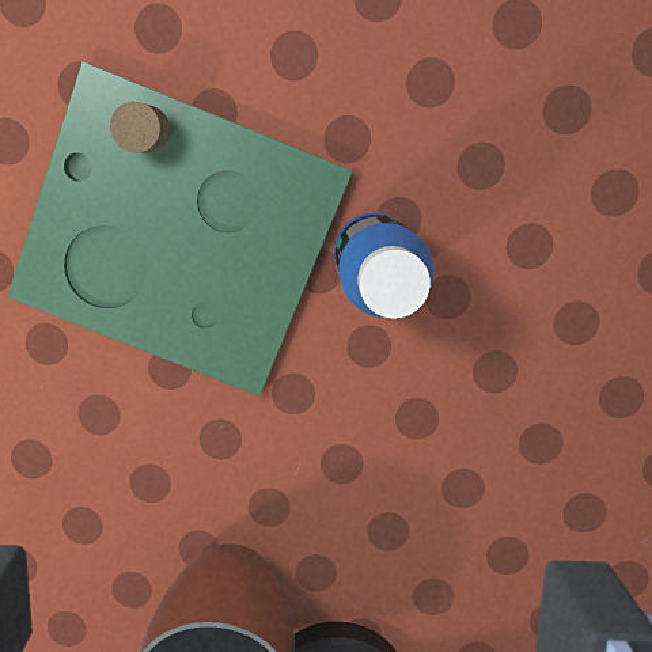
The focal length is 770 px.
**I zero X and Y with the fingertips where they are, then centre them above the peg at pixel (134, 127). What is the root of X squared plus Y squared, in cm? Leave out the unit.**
11

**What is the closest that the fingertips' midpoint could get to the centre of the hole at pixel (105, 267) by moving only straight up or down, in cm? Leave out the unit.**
11

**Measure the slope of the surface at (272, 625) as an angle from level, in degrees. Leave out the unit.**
89

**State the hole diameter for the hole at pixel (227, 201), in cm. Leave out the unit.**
3

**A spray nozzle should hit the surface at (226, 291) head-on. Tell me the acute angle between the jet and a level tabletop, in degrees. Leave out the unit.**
90

